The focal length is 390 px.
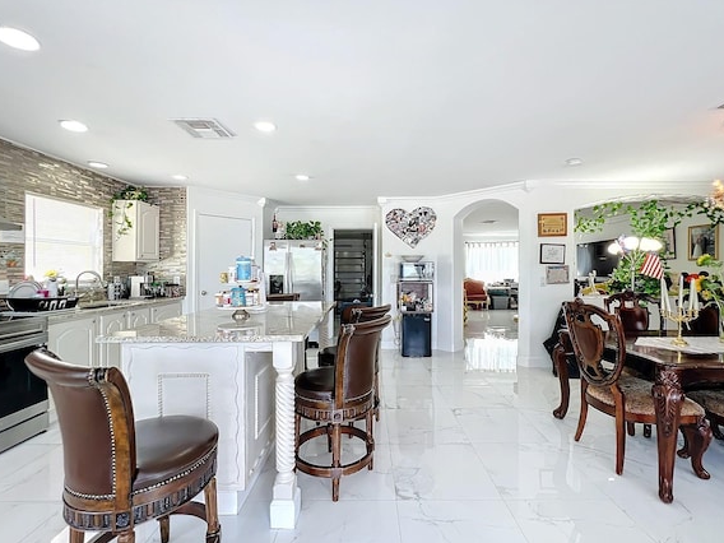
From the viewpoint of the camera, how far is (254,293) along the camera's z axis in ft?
8.86

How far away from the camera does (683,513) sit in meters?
1.96

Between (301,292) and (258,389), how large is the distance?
4.04m

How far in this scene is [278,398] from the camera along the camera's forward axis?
1934 mm

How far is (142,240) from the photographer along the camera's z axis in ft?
15.7

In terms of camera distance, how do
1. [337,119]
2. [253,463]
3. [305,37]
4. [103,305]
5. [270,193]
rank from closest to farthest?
[305,37] → [253,463] → [337,119] → [103,305] → [270,193]

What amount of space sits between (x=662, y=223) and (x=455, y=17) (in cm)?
501

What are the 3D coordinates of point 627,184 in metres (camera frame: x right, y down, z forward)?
(3.29, -1.08, 4.70)

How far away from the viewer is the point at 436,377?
4.49 metres

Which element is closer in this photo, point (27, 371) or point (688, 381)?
point (688, 381)

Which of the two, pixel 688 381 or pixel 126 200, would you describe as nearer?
pixel 688 381

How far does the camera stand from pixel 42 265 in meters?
3.83

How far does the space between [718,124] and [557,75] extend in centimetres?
172

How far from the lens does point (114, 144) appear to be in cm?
340

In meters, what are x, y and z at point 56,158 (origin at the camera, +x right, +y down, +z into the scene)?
(-2.98, -1.10, 3.86)

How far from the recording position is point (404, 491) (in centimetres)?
219

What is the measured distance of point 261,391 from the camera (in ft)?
7.52

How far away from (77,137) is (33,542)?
2847mm

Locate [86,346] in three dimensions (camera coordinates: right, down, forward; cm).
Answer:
(-245, 66, 350)

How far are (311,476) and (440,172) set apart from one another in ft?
10.9

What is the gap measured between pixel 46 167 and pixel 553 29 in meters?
4.38

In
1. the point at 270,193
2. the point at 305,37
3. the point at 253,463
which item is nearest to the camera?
the point at 305,37

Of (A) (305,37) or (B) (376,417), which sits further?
(B) (376,417)
